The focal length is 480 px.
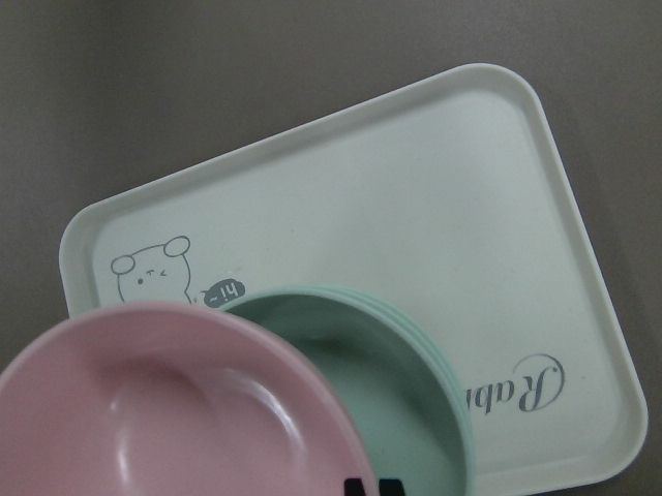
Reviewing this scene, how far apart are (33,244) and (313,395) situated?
0.265 meters

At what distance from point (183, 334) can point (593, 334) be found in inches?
7.91

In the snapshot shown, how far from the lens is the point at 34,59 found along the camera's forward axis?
34.7 centimetres

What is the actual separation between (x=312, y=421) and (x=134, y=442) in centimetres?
7.5

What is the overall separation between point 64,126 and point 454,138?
268 mm

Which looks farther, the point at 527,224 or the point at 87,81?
the point at 87,81

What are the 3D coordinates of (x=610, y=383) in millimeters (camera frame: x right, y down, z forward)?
(142, 70, 241)

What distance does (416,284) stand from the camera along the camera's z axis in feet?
0.879

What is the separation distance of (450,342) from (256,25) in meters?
0.229

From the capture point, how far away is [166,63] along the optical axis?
319 mm

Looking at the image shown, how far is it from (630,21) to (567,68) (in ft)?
0.128

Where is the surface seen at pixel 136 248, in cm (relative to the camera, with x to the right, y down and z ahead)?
(-12.9, 0.1, 31.5)

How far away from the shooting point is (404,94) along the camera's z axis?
27.5cm

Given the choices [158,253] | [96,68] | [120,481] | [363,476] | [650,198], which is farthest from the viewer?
[96,68]

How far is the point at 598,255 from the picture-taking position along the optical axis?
247 mm

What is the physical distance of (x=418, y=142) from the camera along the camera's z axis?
27.3cm

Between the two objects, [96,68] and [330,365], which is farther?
[96,68]

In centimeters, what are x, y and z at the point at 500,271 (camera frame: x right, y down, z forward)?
(9.1, 1.3, 25.8)

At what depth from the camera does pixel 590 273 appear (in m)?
0.246

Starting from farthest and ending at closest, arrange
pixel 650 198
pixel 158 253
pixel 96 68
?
pixel 96 68
pixel 158 253
pixel 650 198

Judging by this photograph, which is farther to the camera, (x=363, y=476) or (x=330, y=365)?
(x=330, y=365)

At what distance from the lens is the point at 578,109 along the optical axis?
25.4 cm

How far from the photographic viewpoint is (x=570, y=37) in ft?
0.844
